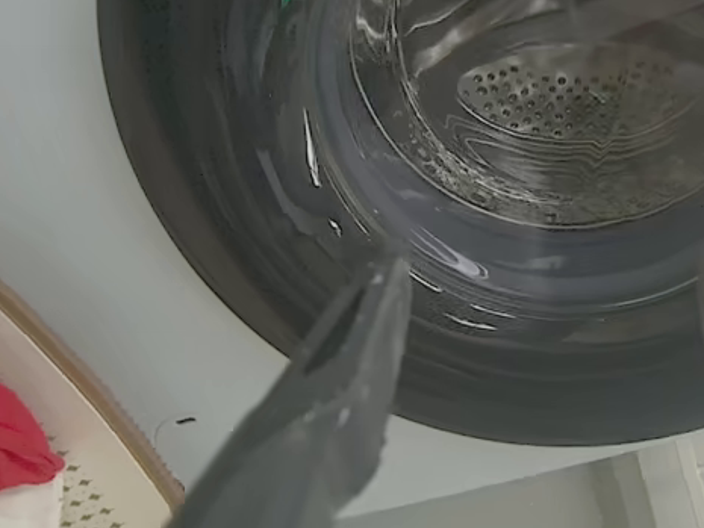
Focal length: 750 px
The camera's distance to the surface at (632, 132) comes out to 47.3 cm.
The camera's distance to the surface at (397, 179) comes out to 52.3 cm.
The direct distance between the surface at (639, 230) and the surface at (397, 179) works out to 17.4 cm.
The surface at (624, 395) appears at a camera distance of 49.2 cm.
